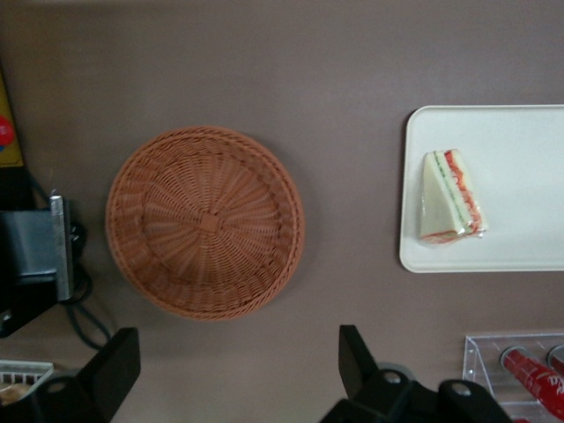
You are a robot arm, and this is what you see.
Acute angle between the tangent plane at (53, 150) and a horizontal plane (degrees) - 0 degrees
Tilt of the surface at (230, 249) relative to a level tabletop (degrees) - 1 degree
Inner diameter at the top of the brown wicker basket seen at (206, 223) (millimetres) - 273 millimetres
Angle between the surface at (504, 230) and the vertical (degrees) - 90 degrees
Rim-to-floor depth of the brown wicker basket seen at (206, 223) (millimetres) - 43 millimetres
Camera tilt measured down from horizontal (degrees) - 79 degrees
